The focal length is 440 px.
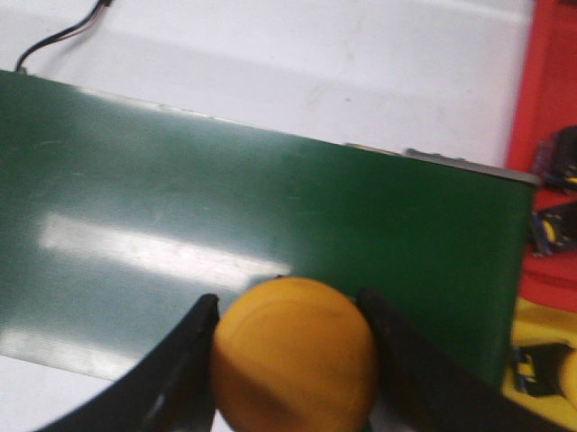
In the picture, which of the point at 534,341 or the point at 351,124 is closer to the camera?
the point at 534,341

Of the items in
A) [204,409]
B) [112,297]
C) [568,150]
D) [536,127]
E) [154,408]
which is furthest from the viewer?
[536,127]

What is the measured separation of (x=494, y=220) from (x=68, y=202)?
23.3 cm

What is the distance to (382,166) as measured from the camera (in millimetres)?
248

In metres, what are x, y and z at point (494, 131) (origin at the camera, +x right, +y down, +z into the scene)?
(0.152, -0.054, 0.327)

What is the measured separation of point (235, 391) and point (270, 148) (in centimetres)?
17.6

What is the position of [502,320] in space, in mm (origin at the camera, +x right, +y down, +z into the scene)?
(114, 61, 235)

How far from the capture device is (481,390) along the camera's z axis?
7.0 cm

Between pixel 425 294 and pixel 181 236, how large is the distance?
13.4cm

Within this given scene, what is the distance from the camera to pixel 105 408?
2.65 inches

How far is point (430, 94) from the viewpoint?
33.3 centimetres

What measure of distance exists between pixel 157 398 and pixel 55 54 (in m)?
0.341

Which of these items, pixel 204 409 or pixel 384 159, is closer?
pixel 204 409

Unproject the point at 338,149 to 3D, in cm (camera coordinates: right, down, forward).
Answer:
(3.0, -3.2, 25.0)

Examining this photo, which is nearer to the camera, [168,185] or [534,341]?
[168,185]

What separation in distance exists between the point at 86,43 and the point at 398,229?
0.889 feet

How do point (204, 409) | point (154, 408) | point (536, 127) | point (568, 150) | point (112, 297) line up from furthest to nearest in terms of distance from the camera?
point (536, 127)
point (568, 150)
point (112, 297)
point (204, 409)
point (154, 408)

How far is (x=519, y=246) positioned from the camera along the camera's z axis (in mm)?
243

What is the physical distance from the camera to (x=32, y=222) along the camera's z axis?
0.242m

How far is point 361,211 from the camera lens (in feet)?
0.800

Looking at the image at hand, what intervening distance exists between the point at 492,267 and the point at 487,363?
0.049 m

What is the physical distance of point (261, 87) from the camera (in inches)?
13.16

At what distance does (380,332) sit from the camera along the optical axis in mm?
90
